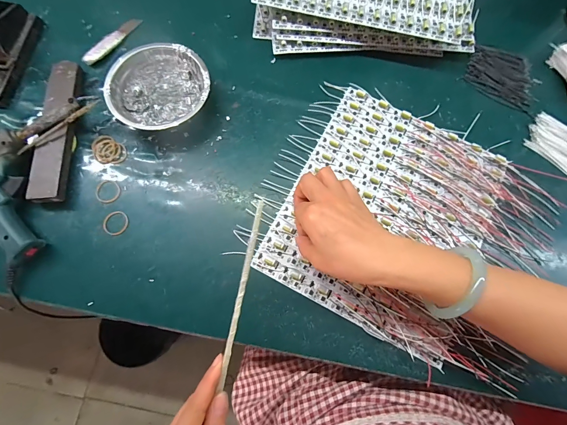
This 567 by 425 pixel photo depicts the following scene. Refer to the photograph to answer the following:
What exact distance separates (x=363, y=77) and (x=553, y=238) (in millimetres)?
326

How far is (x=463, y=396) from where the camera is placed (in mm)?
370

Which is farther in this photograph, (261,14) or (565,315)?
(261,14)

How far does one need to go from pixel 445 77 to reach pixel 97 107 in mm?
498

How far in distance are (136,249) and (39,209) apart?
0.425 ft

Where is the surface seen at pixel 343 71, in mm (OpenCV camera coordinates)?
(87, -205, 419)

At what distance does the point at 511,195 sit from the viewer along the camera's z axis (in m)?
0.376

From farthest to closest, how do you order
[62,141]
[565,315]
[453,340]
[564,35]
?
[564,35] > [62,141] > [453,340] > [565,315]

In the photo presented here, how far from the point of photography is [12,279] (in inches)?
12.88

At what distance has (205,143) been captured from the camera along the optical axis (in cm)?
38.7

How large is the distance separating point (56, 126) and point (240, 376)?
0.411m

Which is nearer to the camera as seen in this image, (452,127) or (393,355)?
(393,355)

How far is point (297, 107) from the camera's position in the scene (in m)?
0.403

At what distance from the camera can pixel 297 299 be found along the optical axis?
33.9 centimetres

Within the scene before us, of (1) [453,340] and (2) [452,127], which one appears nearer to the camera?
(1) [453,340]

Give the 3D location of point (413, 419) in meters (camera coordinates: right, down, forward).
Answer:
(0.148, 0.236, 0.330)

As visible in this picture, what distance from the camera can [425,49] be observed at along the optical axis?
0.427 metres

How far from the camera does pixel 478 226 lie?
0.363 metres

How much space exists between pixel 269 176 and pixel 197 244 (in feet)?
0.408

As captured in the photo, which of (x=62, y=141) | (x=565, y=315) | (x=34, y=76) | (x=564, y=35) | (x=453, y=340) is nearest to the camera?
(x=565, y=315)

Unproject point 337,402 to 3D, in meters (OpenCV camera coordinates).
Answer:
(0.066, 0.234, 0.355)

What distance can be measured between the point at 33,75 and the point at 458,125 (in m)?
0.600

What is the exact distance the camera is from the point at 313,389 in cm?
37.2
